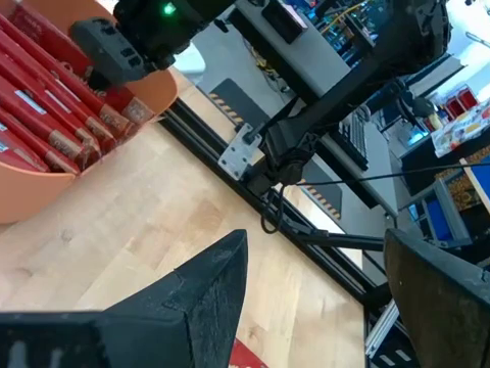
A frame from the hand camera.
How much farther forward along the gripper's pointing direction is the popcorn bag at (58,163) than the fingertips, in mm? -> 175
Compared with the jaws, is the popcorn bag at (58,163) on the left or the right? -> left
